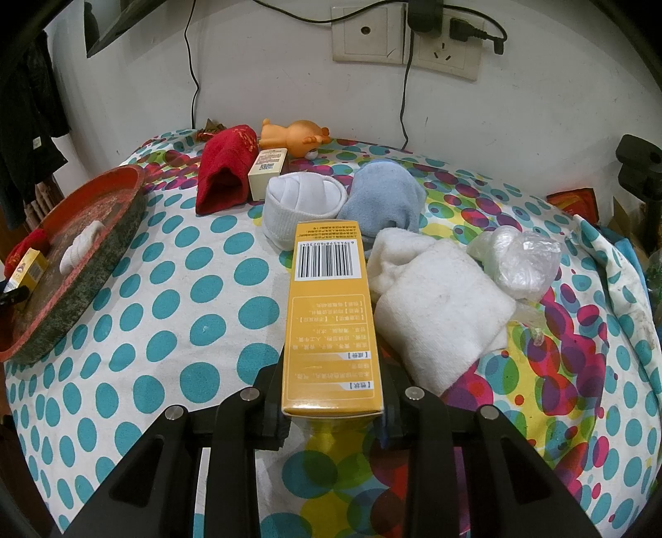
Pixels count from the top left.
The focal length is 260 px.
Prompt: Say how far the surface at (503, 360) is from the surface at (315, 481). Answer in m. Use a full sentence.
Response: The actual distance between the surface at (503, 360) and the surface at (315, 481) is close to 0.12 m.

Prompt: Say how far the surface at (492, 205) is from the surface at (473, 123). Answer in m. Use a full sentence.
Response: The actual distance between the surface at (492, 205) and the surface at (473, 123) is close to 0.11 m.

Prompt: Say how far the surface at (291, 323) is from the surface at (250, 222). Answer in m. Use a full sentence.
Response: The actual distance between the surface at (291, 323) and the surface at (250, 222) is close to 0.14 m.

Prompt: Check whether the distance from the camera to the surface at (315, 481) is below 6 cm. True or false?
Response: false

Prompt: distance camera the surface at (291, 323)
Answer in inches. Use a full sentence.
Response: The z-distance from the camera to the surface at (291, 323) is 3 in.

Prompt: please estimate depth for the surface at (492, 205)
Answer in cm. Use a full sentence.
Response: In this image, the depth of the surface at (492, 205) is roughly 21 cm.

